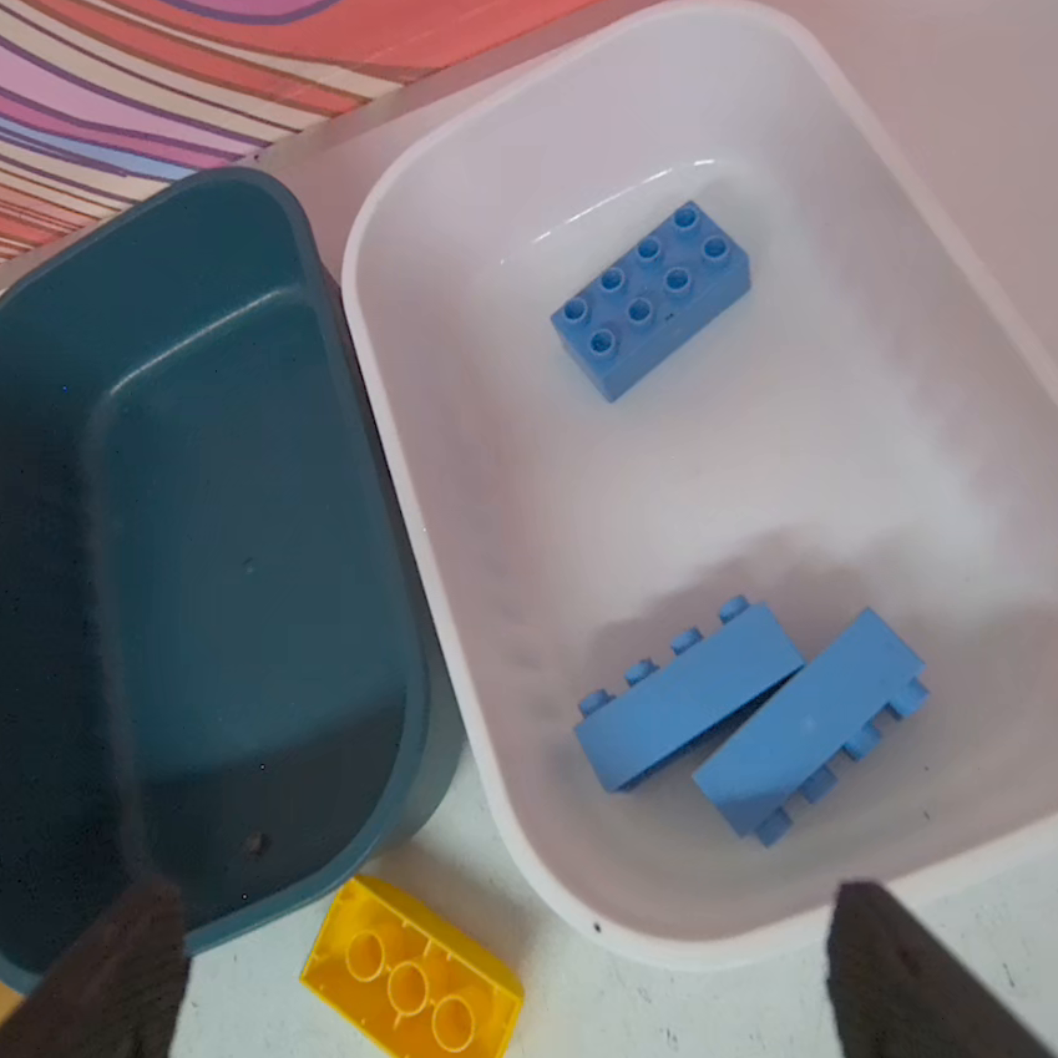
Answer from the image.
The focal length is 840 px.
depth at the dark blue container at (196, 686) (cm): 31.8
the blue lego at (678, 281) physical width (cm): 3.6
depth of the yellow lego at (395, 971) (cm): 24.5
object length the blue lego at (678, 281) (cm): 6.5
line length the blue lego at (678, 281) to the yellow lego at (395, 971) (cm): 22.0
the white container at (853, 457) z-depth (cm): 26.6
